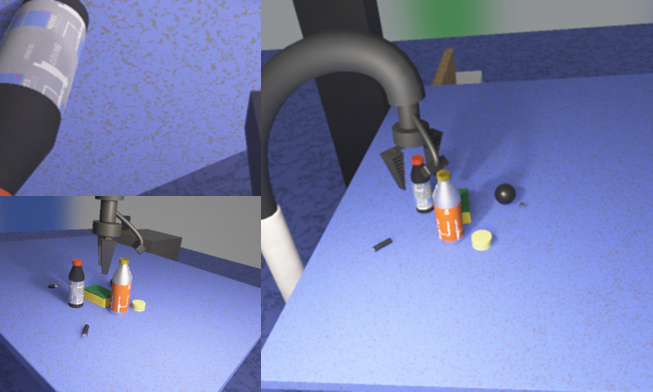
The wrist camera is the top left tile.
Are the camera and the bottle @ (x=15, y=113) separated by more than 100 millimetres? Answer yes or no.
Yes
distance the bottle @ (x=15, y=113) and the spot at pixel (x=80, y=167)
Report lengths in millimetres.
266
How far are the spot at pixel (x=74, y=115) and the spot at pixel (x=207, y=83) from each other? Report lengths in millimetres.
138
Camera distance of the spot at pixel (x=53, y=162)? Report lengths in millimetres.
438
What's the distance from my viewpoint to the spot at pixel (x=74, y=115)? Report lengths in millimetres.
368
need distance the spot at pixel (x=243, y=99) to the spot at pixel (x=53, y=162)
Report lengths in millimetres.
234
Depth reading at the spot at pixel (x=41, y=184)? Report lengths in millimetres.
480
